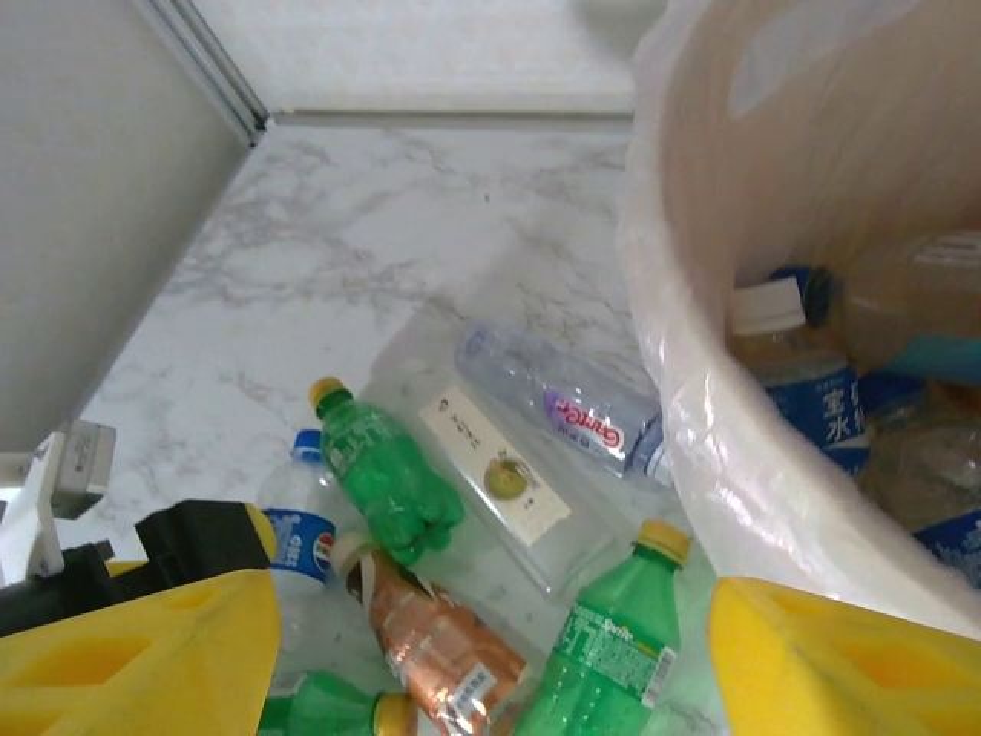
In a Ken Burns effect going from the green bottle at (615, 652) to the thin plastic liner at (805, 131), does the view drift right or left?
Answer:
right
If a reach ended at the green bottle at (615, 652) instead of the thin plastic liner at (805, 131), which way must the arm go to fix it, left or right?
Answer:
right
